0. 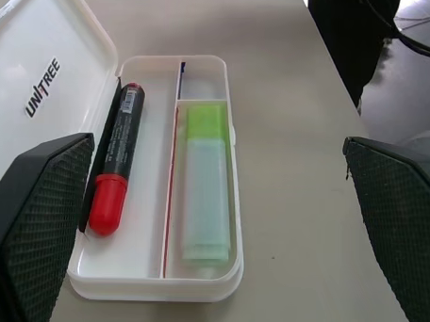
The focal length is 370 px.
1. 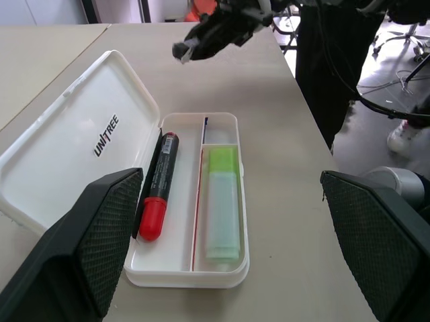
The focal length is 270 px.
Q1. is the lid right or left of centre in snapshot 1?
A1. left

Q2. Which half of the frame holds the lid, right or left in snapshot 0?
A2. left

